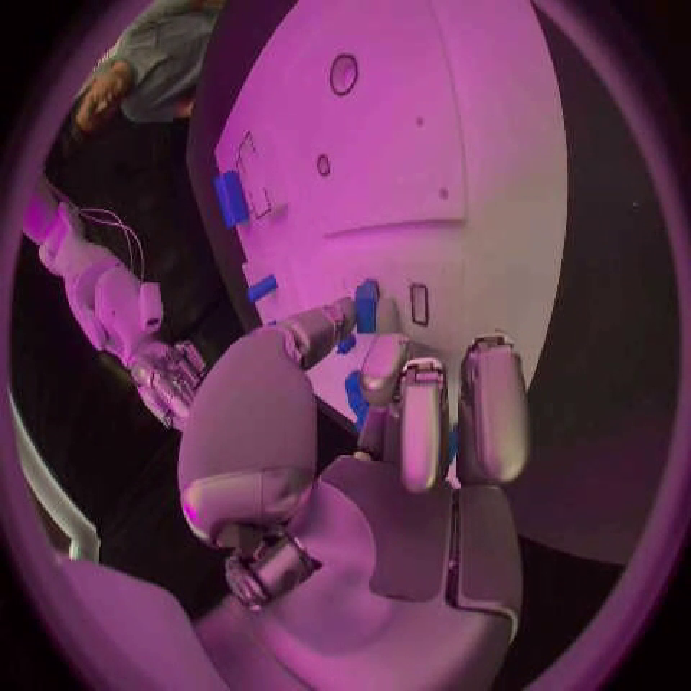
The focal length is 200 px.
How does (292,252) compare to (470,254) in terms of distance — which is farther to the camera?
(292,252)

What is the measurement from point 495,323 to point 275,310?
0.813 feet

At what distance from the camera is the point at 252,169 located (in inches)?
5.37

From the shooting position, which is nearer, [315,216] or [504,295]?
[504,295]

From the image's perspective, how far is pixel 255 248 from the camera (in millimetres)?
227

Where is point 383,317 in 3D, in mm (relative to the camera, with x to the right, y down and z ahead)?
(22, -14, 118)

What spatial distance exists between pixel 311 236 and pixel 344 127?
3.09 inches

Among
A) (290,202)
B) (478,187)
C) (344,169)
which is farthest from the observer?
(290,202)

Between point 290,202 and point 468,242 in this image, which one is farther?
point 290,202

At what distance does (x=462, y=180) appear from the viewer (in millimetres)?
69

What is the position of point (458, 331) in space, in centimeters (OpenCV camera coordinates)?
(6.8, -0.7, 11.0)

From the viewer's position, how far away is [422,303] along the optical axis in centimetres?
11.3

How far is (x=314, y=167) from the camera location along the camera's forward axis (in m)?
0.114

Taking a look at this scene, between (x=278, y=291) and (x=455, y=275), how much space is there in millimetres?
199

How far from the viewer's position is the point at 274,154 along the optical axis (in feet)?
0.431

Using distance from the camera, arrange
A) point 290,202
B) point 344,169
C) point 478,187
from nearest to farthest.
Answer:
point 478,187, point 344,169, point 290,202

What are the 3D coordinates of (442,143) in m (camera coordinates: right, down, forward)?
(0.044, -0.076, 0.066)

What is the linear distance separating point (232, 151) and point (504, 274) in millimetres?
292

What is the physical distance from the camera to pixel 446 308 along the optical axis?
10.6 cm

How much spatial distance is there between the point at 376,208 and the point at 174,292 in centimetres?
79.3

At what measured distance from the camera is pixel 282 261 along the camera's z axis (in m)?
0.197

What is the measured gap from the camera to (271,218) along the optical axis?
17.8 cm

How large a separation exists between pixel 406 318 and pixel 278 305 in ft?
0.592
